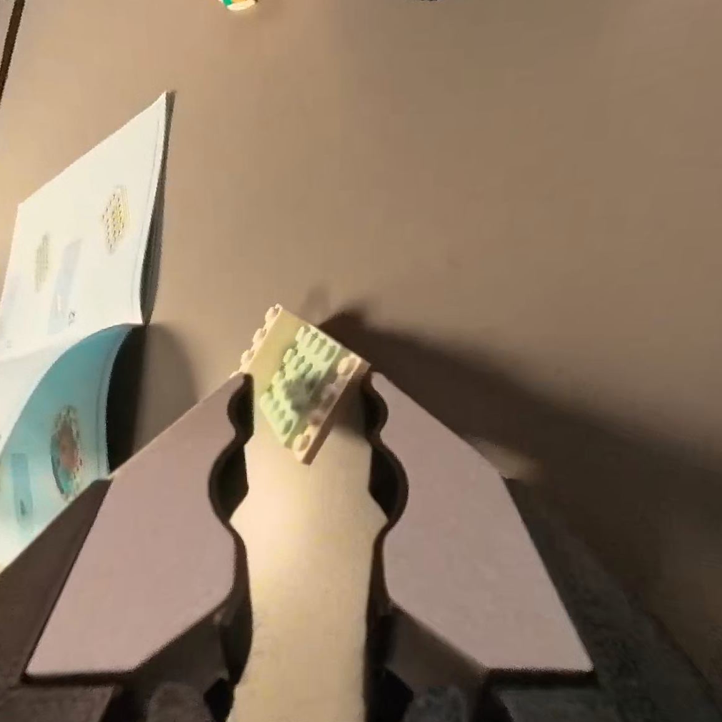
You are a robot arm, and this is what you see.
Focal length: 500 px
How far is pixel (566, 424) from me, looking through this camera, in inches?
4.9 inches
How far does the camera sit from pixel (551, 129), in inches?
5.9 inches
Taking 4 inches as the threshold, is pixel (278, 317) beyond it from the camera?
yes
Between pixel (349, 579) and pixel (224, 145), which is at greater depth?
pixel (224, 145)
At what distance from the camera does pixel (712, 418) appear, in inches?
4.3 inches
Find the distance between pixel (696, 185) and the camera. Report lengths in inches.
5.0 inches
